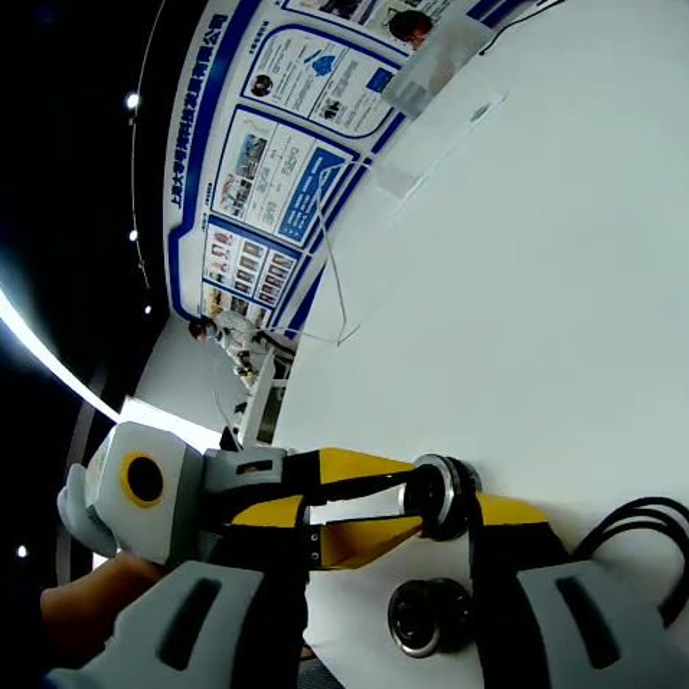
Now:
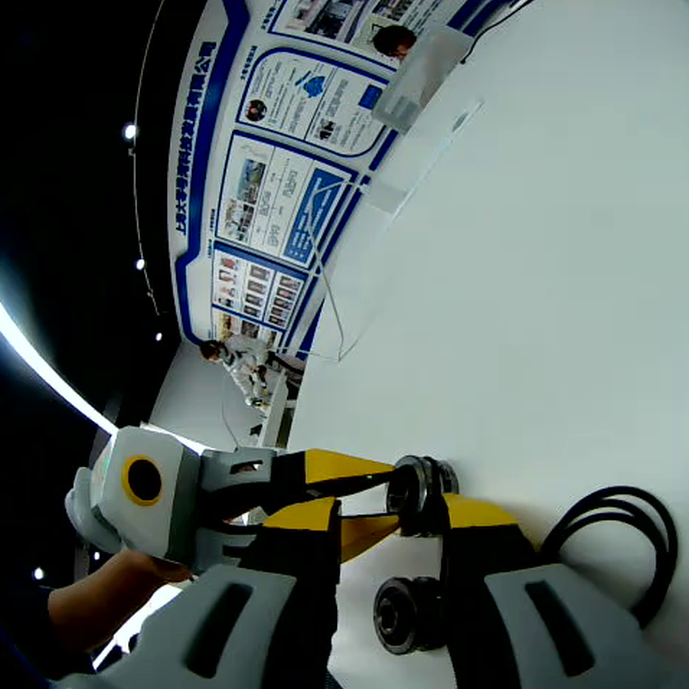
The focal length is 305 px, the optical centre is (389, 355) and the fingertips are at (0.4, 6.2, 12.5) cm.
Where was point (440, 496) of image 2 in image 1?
[471, 495]
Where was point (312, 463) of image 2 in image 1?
[327, 462]
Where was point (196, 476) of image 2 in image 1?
[199, 476]
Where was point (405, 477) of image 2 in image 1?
[426, 477]
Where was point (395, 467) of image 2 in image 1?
[415, 466]
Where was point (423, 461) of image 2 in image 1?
[447, 461]
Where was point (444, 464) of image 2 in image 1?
[466, 465]
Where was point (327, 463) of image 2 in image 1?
[344, 462]
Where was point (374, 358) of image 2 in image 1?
[380, 346]
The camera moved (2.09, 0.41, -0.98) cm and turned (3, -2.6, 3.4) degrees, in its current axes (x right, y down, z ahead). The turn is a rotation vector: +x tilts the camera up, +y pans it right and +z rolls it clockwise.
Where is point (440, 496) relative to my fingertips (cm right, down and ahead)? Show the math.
Match in image 1: (471, 495)
Lens distortion: too large to triangulate
Depth ≈ 10.8 cm
Right of the camera ≈ 2.0 cm
Down from the camera ≈ 5.5 cm
From the fingertips = (right, down, depth) − fingertips = (2.0, 5.5, 10.8) − (0.4, 6.2, 12.5) = (1.6, -0.7, -1.7) cm
Between the fingers? yes
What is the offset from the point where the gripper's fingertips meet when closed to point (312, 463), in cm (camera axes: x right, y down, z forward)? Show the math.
Match in image 1: (327, 462)
Lens distortion: too large to triangulate
Depth ≈ 15.3 cm
Right of the camera ≈ -4.2 cm
Down from the camera ≈ 5.8 cm
From the fingertips = (right, down, depth) − fingertips = (-4.2, 5.8, 15.3) − (0.4, 6.2, 12.5) = (-4.6, -0.4, 2.8) cm
Between the fingers? no
